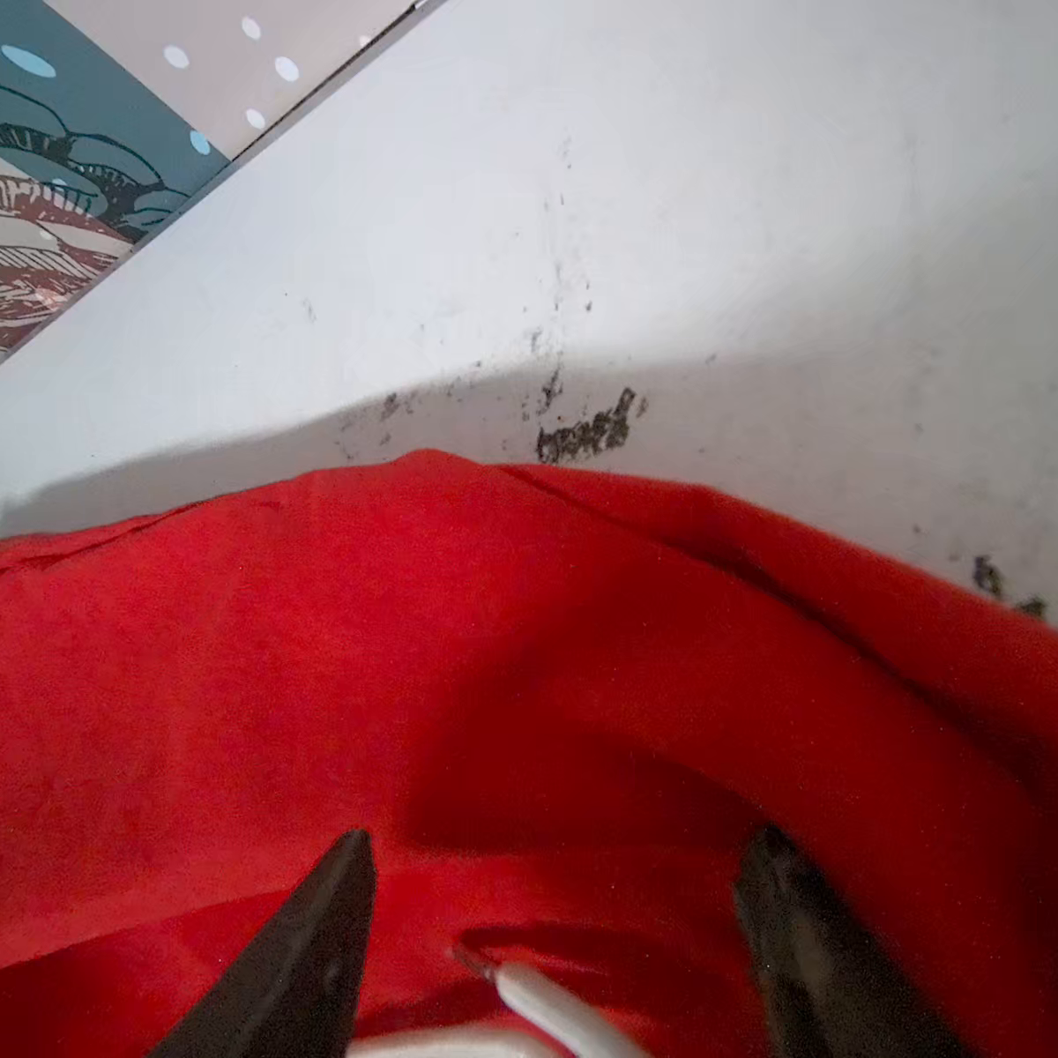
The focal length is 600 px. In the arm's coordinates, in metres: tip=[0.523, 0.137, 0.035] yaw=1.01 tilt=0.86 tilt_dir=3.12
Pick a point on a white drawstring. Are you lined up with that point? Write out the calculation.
White drawstring: at (543, 997)
Spot straight below the gripper: (594, 839)
Gap right in the image ≈ -0.010 m
Gap up in the image ≈ -0.025 m
Image right, in the arm's axes = (cos(yaw), sin(yaw)) = (cos(1.01), sin(1.01)) = (0.532, 0.847)
Image up, in the arm's axes = (-sin(yaw), cos(yaw)) = (-0.847, 0.532)
Move = gap right * image right + gap up * image up = -0.010 * (0.532, 0.847) + (-0.025) * (-0.847, 0.532) = (0.016, -0.022) m
Goal = tip + move = (0.523, 0.137) + (0.016, -0.022) = (0.539, 0.115) m
Length of the move = sqrt(0.016^2 + (-0.022)^2) = 0.027 m
Lined up (within 0.02 m)? 0.027 >= 0.02, so no
